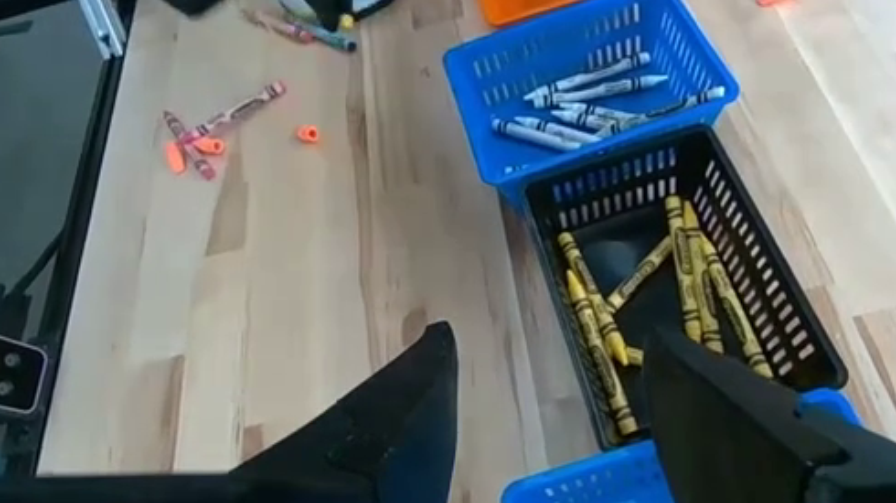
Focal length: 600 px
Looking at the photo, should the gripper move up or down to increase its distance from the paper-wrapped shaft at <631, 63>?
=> Down
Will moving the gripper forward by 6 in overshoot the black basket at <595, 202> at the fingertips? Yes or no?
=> No
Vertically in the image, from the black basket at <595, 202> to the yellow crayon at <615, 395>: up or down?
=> Down
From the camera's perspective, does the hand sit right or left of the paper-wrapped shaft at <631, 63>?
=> Left
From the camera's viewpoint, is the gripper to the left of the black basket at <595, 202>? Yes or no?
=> Yes
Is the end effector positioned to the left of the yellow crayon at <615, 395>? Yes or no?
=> Yes
